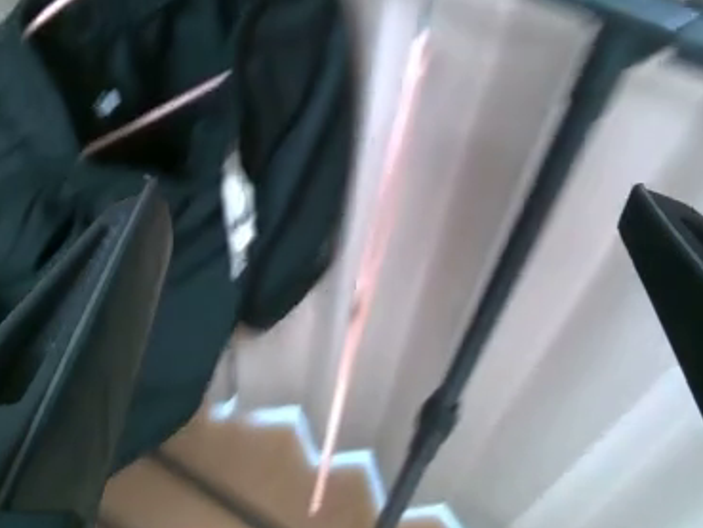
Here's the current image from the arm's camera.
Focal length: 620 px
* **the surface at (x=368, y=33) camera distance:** 64.6 cm
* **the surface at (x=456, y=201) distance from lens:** 76.6 cm
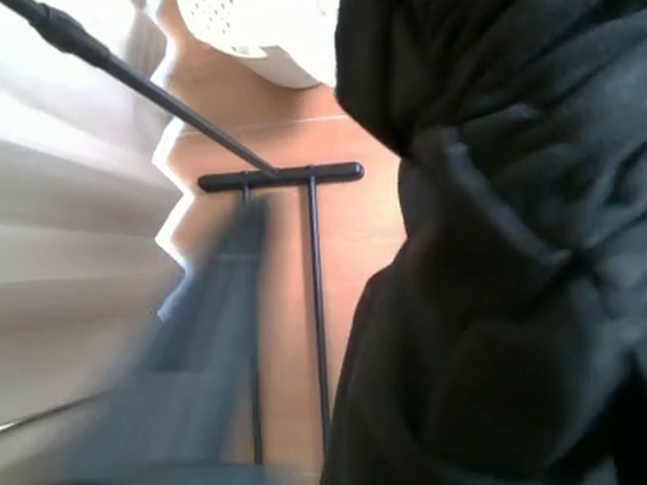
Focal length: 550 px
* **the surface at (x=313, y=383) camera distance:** 129.7 cm
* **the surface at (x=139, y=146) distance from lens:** 135.3 cm
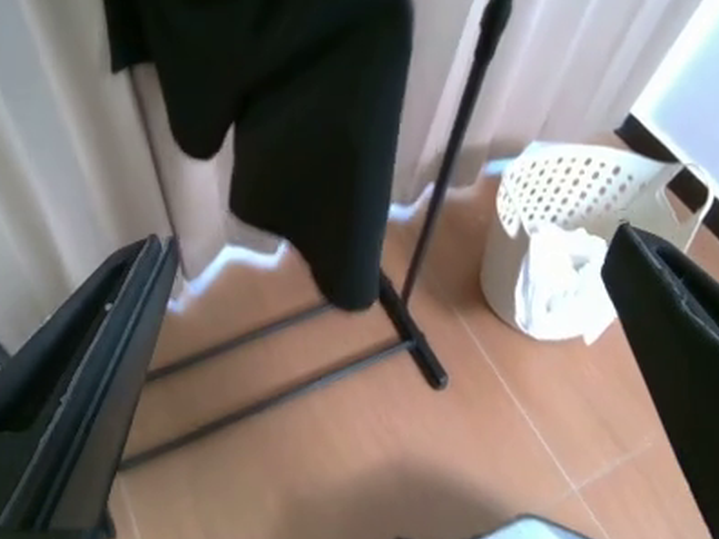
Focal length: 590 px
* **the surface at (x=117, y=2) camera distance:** 68.1 cm
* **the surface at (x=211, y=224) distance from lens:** 130.8 cm
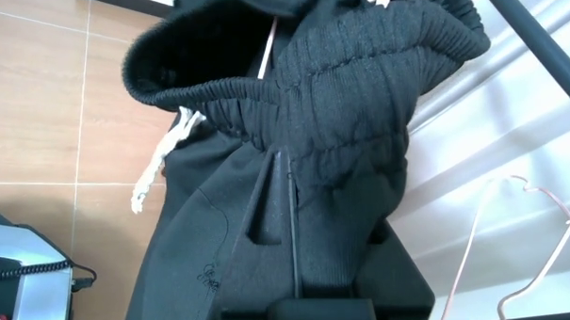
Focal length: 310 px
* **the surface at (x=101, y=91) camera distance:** 130.7 cm
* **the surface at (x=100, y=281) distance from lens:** 100.7 cm
